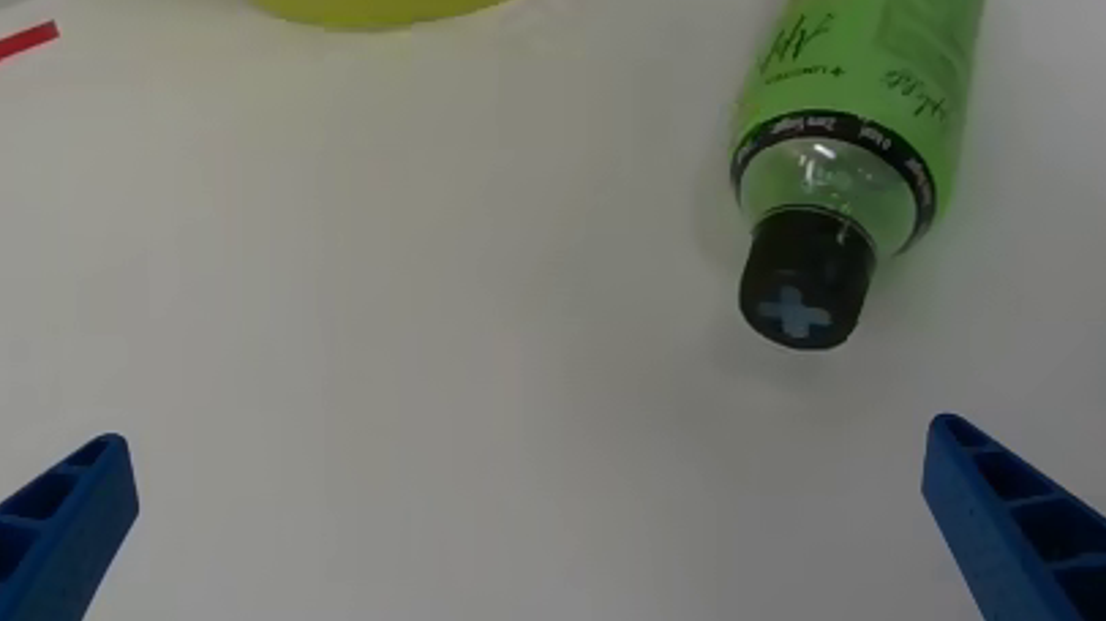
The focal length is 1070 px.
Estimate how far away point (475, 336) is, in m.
0.311
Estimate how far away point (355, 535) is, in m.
0.266
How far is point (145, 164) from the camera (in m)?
0.401
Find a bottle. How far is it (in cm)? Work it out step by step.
Position in the image: (856, 121)
Endpoints: (753, 72), (962, 110)
Apparent span = √((962 - 753)² + (110 - 72)²) = 212 px
True span ≈ 5.7 cm
Depth = focal length · true span / apparent span = 1070 · 5.7 / 212 = 28.8 cm
